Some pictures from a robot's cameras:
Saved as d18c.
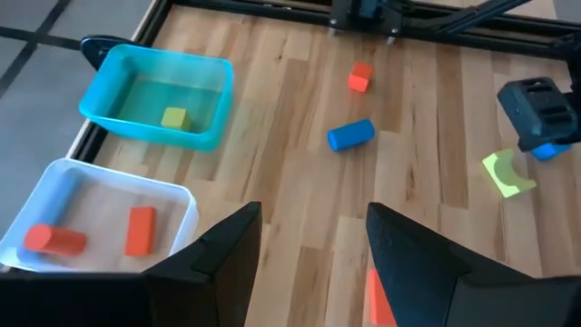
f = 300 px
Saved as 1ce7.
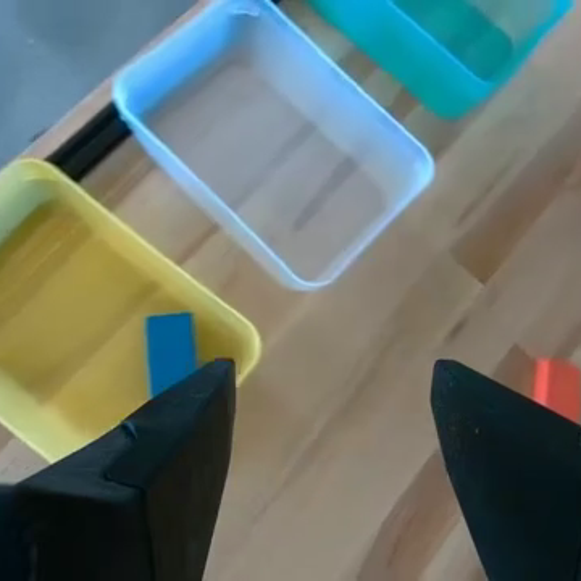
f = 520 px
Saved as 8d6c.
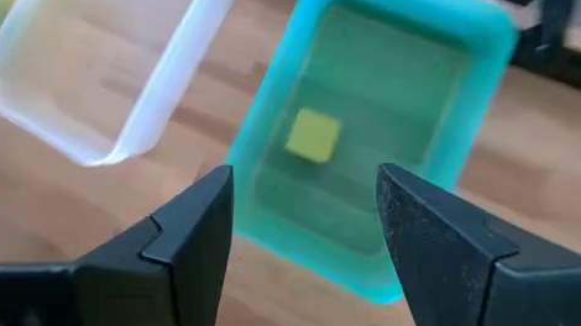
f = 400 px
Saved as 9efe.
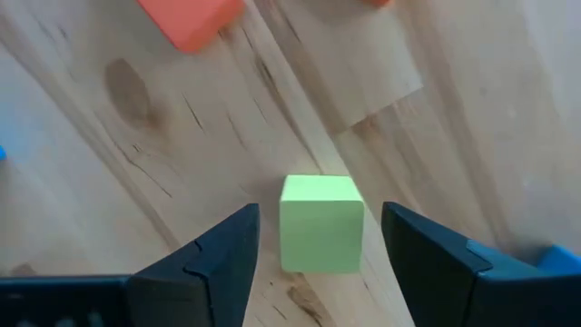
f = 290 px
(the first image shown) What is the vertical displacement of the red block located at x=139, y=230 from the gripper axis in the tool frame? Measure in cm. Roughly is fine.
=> 15 cm down in the wrist view.
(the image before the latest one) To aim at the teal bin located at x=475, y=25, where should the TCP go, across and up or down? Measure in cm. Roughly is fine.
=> It needs 12 cm to the right and 2 cm up.
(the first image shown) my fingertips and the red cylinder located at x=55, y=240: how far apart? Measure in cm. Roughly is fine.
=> 36 cm away.
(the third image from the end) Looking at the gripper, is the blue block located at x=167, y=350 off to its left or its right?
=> For the blue block located at x=167, y=350, it's left.
